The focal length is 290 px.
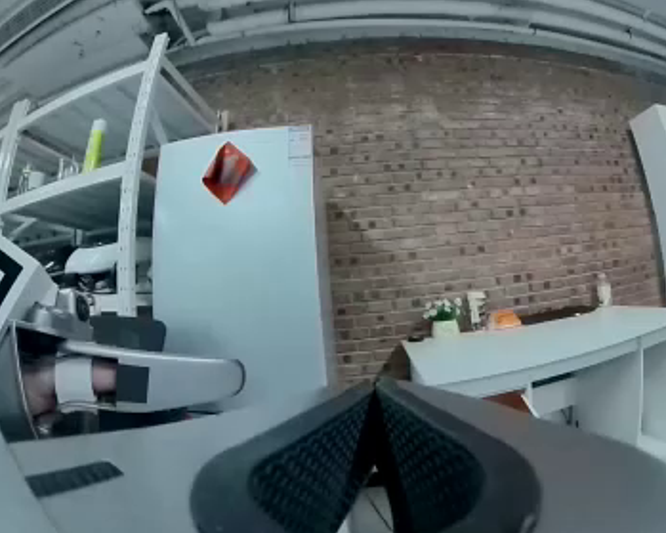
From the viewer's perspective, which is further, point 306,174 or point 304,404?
point 306,174

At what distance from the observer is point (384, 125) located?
1.380 metres

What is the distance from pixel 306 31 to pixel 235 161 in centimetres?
122.3

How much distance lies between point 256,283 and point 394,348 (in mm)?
802

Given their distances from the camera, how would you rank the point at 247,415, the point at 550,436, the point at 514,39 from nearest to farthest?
the point at 550,436
the point at 247,415
the point at 514,39

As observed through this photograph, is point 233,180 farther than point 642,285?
No

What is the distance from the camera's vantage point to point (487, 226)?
1293mm

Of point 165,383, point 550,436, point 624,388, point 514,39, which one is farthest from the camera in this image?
point 514,39

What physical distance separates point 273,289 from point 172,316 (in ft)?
1.041

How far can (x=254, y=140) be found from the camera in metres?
0.814

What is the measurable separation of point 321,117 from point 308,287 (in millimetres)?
1065

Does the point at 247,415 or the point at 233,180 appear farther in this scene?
the point at 233,180

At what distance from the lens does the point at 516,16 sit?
1.075 meters

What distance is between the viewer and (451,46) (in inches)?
53.55

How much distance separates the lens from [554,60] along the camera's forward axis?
1.272m

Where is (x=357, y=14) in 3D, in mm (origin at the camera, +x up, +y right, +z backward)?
(1345, 89, -1213)

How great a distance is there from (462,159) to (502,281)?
66.4 centimetres

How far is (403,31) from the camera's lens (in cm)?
137.1

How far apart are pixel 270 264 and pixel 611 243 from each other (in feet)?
5.891

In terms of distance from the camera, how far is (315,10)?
1.206 metres

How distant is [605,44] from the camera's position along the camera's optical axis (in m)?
1.081

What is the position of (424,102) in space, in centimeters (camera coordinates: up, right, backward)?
(89.4, 48.1, -136.0)

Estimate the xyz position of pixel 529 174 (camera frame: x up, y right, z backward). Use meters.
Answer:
(0.484, 1.046, -1.273)
